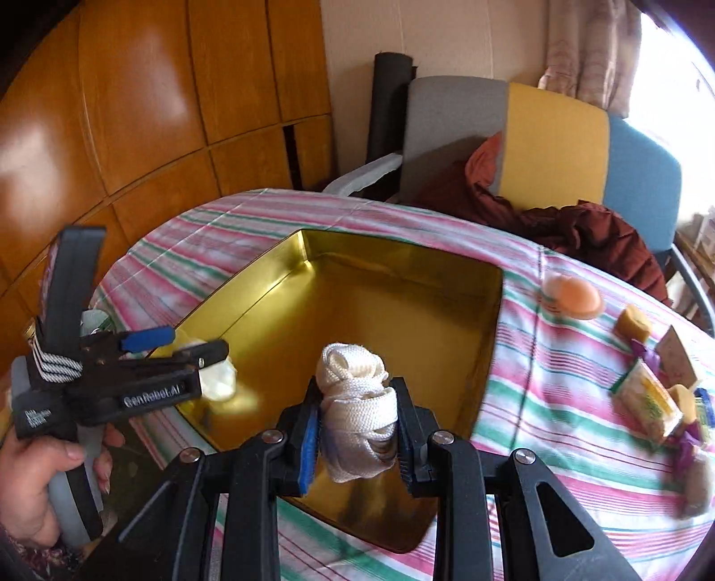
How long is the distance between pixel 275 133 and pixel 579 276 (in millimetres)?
1148

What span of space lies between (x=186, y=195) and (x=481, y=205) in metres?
0.889

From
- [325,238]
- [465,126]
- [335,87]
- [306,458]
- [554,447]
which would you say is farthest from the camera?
[335,87]

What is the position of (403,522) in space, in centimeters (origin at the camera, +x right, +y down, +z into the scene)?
(3.3, 14.5, 14.7)

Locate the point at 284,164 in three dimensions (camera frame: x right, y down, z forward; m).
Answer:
(-0.311, -0.648, 1.053)

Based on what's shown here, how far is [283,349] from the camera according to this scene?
0.894 ft

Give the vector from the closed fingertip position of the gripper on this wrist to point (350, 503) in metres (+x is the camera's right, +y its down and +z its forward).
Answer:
(-0.005, 0.100, 0.032)

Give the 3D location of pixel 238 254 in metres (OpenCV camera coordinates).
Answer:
(-0.200, -0.099, 0.435)

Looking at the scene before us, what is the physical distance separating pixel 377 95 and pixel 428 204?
60.9cm

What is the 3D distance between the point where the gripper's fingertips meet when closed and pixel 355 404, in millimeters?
42

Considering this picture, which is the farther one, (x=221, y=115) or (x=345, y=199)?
(x=221, y=115)

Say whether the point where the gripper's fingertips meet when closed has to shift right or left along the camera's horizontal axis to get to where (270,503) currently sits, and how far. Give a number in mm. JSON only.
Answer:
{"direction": "left", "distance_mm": 23}

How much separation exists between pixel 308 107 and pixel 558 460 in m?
1.442

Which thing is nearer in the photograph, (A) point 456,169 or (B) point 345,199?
(B) point 345,199

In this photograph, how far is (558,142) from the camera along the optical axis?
577 millimetres

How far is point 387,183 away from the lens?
39.91 inches

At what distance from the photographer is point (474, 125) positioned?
0.715 m

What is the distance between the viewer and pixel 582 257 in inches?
18.33

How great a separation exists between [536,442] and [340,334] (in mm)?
216

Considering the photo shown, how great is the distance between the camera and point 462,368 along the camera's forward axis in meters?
0.237

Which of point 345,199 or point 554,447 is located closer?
point 554,447

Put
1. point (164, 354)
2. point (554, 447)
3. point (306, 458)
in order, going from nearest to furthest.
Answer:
point (306, 458) → point (554, 447) → point (164, 354)

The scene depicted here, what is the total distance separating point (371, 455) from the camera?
3.18 inches

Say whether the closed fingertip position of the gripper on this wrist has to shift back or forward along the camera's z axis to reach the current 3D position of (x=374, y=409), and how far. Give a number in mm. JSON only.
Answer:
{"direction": "back", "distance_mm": 42}

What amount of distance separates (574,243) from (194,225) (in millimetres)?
909

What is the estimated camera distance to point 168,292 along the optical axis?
37.5cm

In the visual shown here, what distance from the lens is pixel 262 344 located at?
0.279m
